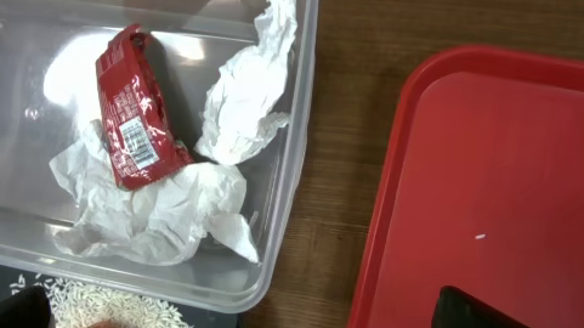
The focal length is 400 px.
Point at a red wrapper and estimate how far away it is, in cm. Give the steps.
Position in the image: (149, 156)
Edges: (111, 41), (156, 178)
Size in pixels = sqrt((156 - 111)^2 + (178 - 41)^2) = 144 px
Actual size: about 10.4 cm
Depth = focal length * actual size / size in pixels = 400 * 10.4 / 144 = 28.9 cm
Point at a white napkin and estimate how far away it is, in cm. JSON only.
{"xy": [238, 124], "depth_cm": 25.5}
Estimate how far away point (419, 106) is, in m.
0.278
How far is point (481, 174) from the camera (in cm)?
26.7
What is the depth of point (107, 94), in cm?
27.6
